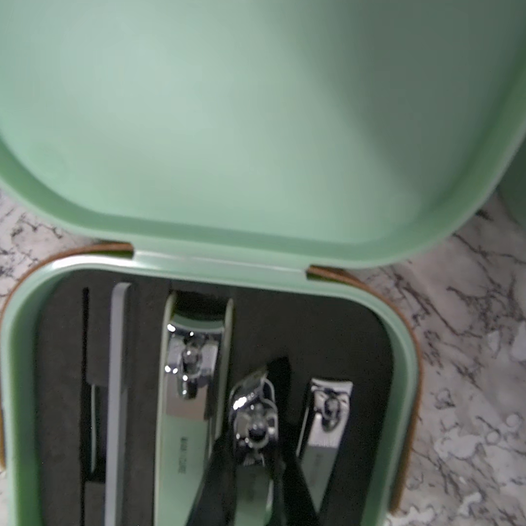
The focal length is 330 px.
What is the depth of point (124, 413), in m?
0.094
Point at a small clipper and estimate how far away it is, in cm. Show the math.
Location: (328, 394)
Opposite edges: (299, 439), (339, 447)
Size in pixels = √((339 − 299)² + (447 − 439)²) = 41 px
Real size ≈ 1.1 cm
Depth = focal length × real size ÷ size in pixels = 330 × 1.1 ÷ 41 = 8.9 cm
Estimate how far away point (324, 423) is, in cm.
9.1
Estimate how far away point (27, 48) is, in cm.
5.5
